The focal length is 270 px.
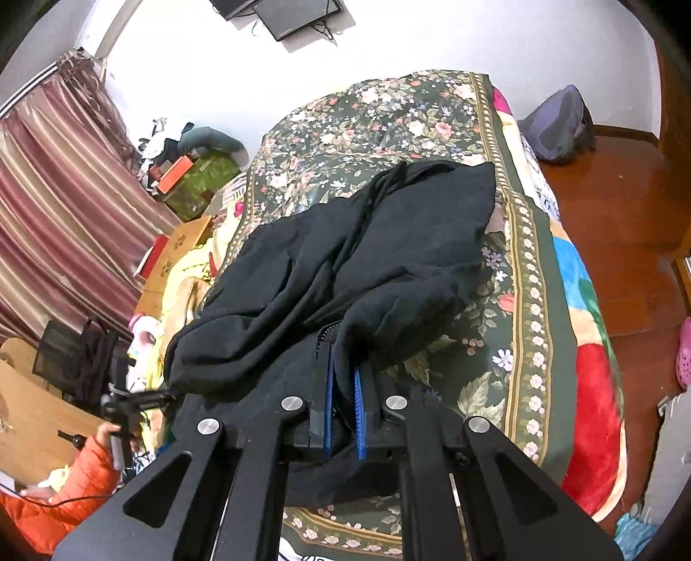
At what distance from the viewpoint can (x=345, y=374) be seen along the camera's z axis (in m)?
0.095

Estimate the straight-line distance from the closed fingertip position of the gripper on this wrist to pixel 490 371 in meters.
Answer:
0.124

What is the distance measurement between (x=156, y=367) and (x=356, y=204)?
647 millimetres

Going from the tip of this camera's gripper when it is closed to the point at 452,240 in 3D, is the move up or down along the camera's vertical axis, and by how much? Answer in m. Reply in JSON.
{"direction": "up", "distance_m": 0.076}

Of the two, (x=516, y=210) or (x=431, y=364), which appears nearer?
(x=431, y=364)

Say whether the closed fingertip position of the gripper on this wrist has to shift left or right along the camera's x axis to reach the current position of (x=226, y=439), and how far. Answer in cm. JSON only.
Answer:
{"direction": "left", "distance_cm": 3.3}

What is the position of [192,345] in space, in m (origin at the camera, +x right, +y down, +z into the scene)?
(-0.133, 0.056, 0.215)

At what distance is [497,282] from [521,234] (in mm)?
82

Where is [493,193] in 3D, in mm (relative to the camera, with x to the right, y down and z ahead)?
(165, -97, 234)

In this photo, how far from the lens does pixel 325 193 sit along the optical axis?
0.427m

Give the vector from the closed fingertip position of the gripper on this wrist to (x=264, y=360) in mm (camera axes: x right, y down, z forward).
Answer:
(-64, 28, 89)

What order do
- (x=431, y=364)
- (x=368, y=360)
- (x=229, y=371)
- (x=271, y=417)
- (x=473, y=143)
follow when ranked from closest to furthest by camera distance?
(x=271, y=417), (x=368, y=360), (x=431, y=364), (x=229, y=371), (x=473, y=143)

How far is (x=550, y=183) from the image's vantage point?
84.4cm

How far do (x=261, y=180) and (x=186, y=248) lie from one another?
45.3 cm

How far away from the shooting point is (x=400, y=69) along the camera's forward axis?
1.013m

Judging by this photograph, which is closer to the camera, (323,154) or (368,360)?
(368,360)

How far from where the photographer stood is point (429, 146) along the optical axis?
1.755 ft

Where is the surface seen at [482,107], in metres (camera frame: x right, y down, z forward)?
(0.362, -0.442, 0.479)

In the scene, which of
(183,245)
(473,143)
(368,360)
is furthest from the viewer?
(183,245)

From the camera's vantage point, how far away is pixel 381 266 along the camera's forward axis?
0.755 feet

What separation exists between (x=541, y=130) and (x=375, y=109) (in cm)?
92.8

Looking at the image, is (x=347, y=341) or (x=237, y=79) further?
(x=237, y=79)

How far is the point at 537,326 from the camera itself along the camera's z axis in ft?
0.581

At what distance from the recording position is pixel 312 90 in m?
1.225

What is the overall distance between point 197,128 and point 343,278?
5.857 feet

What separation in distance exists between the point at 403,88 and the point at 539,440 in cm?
74.8

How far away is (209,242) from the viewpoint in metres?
0.744
